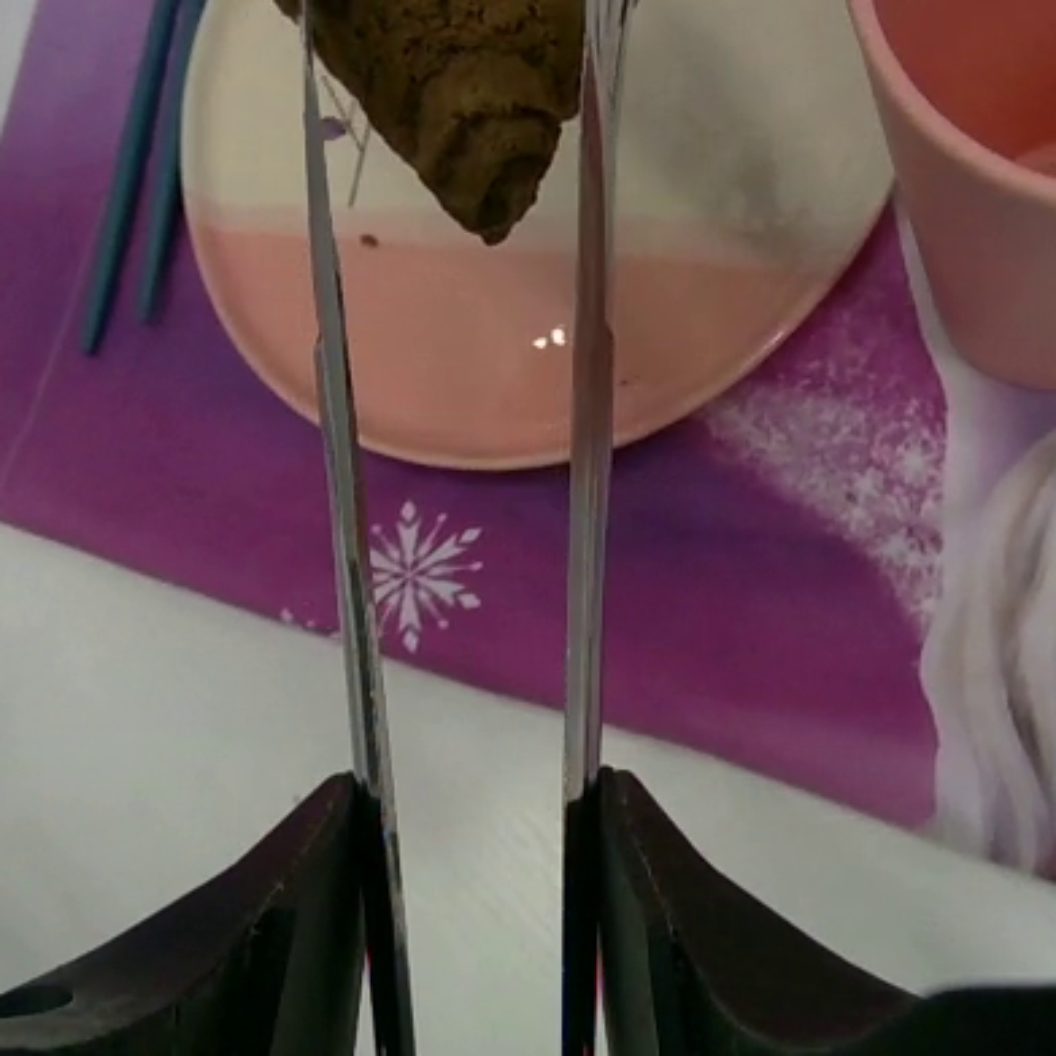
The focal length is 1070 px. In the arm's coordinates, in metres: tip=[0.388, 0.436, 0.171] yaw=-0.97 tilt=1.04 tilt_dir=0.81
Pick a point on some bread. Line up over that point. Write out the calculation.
Bread: at (455, 82)
Where the gripper would land: (677, 792)
Offset right in the picture ≈ -0.006 m
Offset up in the picture ≈ 0.112 m
Picture right, in the arm's axes = (cos(yaw), sin(yaw)) = (cos(-0.97), sin(-0.97)) = (0.565, -0.825)
Picture up, in the arm's axes = (-sin(yaw), cos(yaw)) = (0.825, 0.565)
Move = offset right × picture right + offset up × picture up = -0.006 × (0.565, -0.825) + 0.112 × (0.825, 0.565) = (0.089, 0.068) m
Target = tip + move = (0.388, 0.436) + (0.089, 0.068) = (0.477, 0.504) m
Distance to move = √(0.089² + 0.068²) = 0.112 m
Already lined up (within 0.02 m)? 0.112 ≥ 0.02, so no
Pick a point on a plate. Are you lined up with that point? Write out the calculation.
Plate: at (546, 352)
Where the gripper would land: (677, 792)
Offset right in the picture ≈ -0.028 m
Offset up in the picture ≈ 0.114 m
Picture right, in the arm's axes = (cos(yaw), sin(yaw)) = (cos(-0.97), sin(-0.97)) = (0.565, -0.825)
Picture up, in the arm's axes = (-sin(yaw), cos(yaw)) = (0.825, 0.565)
Move = offset right × picture right + offset up × picture up = -0.028 × (0.565, -0.825) + 0.114 × (0.825, 0.565) = (0.078, 0.088) m
Target = tip + move = (0.388, 0.436) + (0.078, 0.088) = (0.466, 0.524) m
Distance to move = √(0.078² + 0.088²) = 0.118 m
Lined up (within 0.02 m)? 0.118 ≥ 0.02, so no
